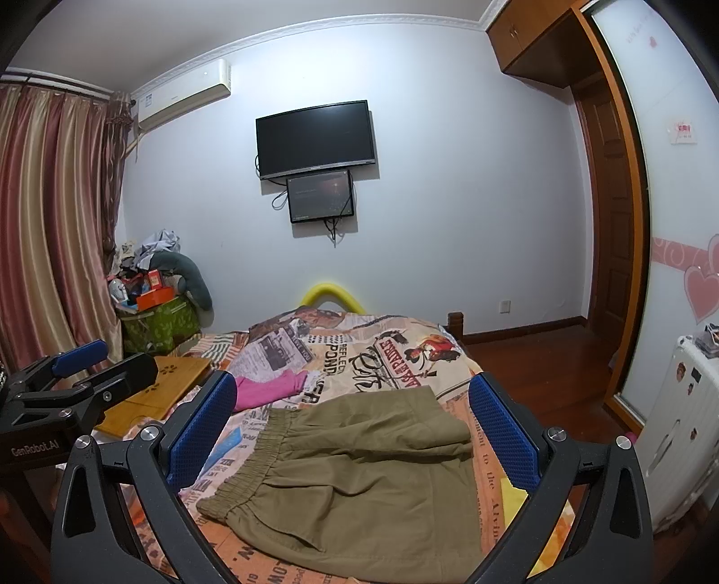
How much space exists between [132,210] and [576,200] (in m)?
3.627

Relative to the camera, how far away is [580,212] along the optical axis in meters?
1.591

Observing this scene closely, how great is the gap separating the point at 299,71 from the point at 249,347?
1.807 meters

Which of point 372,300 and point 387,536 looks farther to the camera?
point 372,300

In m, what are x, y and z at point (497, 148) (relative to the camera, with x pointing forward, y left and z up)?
(1.523, -1.007, 1.031)

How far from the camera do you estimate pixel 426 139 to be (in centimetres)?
154.3

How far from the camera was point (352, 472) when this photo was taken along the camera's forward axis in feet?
1.250

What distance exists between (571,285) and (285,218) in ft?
7.501

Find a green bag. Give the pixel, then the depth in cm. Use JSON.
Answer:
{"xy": [157, 326], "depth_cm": 145.0}

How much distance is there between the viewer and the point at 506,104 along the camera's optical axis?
1414mm

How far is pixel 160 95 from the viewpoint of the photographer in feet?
4.328

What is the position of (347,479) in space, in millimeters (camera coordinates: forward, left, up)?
(355, 7, -272)

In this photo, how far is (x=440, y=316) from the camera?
1871mm

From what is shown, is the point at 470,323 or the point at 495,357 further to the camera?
the point at 470,323

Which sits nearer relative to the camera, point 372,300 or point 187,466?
point 187,466

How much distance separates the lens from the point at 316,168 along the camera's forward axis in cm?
155.2

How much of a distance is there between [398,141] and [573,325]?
6.793ft

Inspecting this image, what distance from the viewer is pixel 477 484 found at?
1.135 ft
